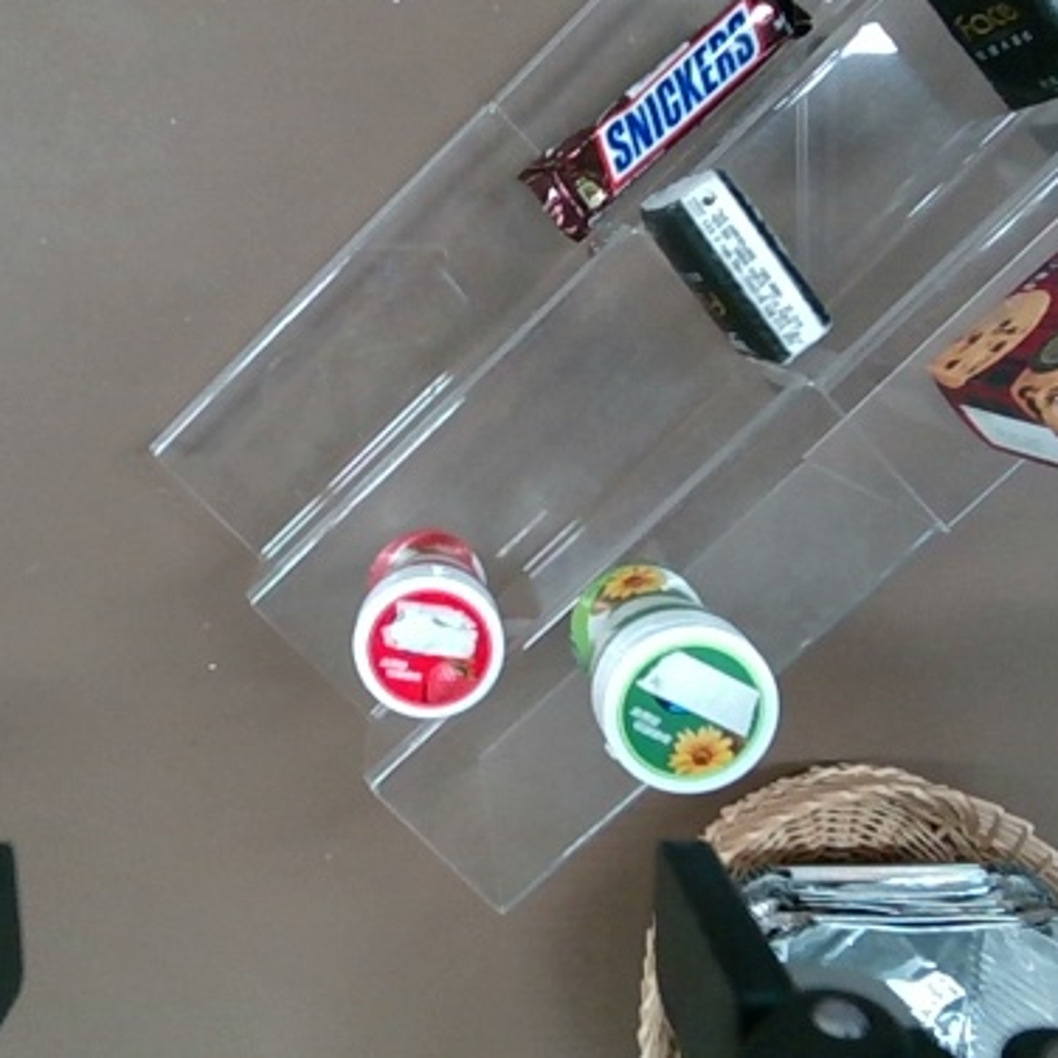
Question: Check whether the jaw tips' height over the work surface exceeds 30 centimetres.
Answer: Yes

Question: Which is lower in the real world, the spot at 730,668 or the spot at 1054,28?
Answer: The spot at 1054,28

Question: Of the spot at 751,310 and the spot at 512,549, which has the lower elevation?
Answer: The spot at 512,549

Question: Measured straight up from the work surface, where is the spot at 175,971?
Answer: 0.0 centimetres

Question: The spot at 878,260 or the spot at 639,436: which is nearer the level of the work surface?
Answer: The spot at 878,260

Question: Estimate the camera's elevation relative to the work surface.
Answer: 54.7 centimetres

